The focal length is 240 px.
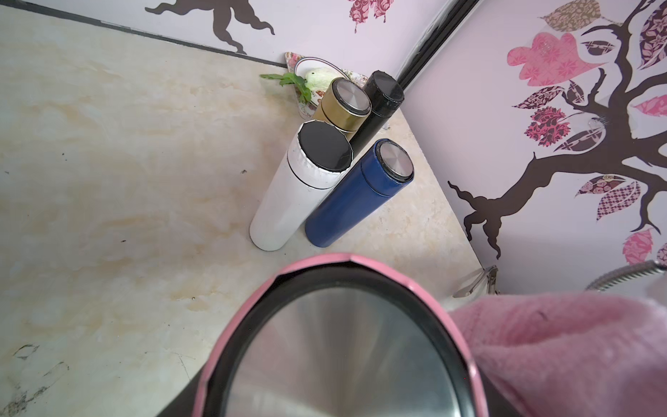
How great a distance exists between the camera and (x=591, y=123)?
20.42 inches

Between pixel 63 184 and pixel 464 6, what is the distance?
962 mm

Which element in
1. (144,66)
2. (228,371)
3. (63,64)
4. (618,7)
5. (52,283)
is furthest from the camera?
(618,7)

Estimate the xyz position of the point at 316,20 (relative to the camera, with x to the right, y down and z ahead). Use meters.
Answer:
(-0.043, -0.449, 0.594)

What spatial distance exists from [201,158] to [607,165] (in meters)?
0.815

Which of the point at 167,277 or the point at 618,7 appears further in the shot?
the point at 618,7

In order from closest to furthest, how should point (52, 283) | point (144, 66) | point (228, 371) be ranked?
point (228, 371) → point (52, 283) → point (144, 66)

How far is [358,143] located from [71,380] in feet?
1.453

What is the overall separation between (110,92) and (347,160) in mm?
414

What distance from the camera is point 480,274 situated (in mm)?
648

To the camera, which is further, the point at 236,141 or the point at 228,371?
the point at 236,141

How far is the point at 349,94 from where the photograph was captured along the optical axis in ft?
0.996

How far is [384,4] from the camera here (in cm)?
62.6

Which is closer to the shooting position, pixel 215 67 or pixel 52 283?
pixel 52 283

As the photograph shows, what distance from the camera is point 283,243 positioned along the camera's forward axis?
15.20 inches

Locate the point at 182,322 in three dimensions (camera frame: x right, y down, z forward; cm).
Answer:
(-19.0, 13.3, 30.8)

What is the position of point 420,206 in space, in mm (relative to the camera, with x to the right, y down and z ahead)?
(235, -7, 650)

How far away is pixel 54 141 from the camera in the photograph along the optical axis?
31.6 cm

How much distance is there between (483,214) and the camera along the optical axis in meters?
0.726

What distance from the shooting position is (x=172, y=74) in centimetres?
44.5

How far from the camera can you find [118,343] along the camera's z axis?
27.4 cm

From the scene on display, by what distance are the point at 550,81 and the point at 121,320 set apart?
2.984 ft

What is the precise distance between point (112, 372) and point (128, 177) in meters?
0.226
